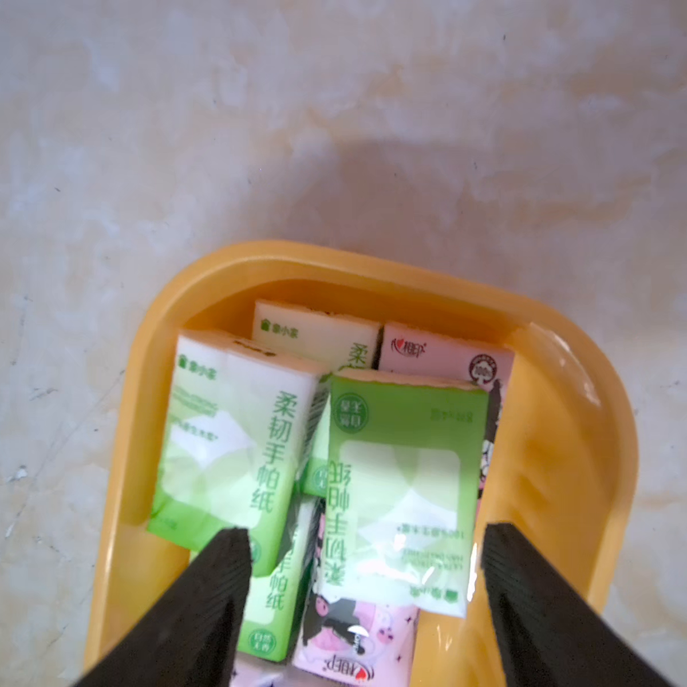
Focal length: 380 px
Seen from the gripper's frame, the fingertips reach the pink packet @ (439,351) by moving 1.2 inches right, 0.6 inches up and 2.8 inches forward.
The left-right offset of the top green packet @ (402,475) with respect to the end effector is 0.6 inches right.
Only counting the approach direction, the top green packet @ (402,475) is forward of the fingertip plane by 1.3 inches.
